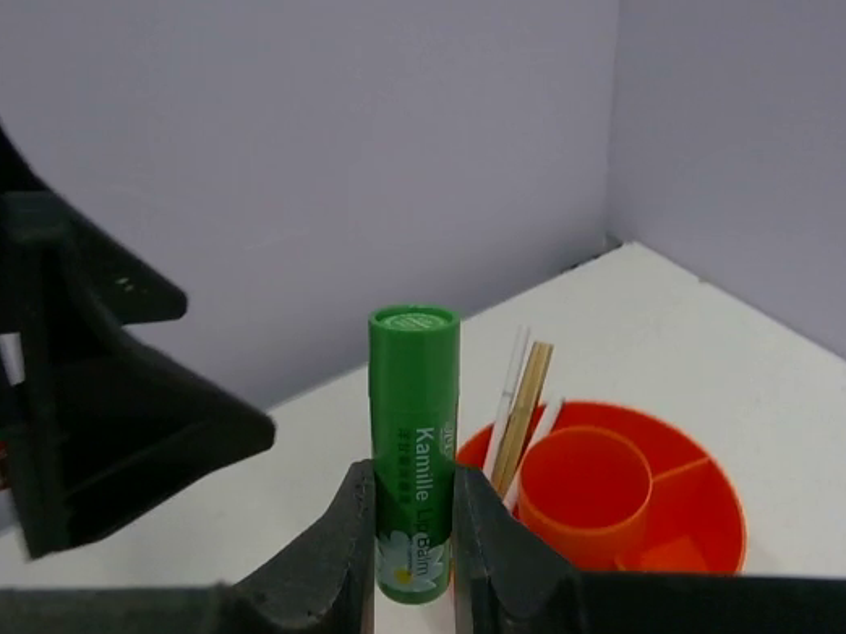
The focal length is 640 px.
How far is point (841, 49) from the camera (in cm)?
40.5
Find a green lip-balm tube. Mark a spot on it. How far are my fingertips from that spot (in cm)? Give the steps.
Where the fingertips would meet: pixel (412, 481), depth ≈ 14.9 cm
Green lip-balm tube: pixel (414, 449), depth ≈ 13.0 cm
Forward = object depth − fingertip depth = 13.0 − 14.9 = -1.9 cm
Right of the fingertips ≈ 0.1 cm
Down from the fingertips ≈ -0.9 cm
Distance = √(forward² + right² + down²) = √((-1.9)² + 0.1² + (-0.9)²) = 2.1 cm
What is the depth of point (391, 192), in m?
0.537
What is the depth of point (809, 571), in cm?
37.1
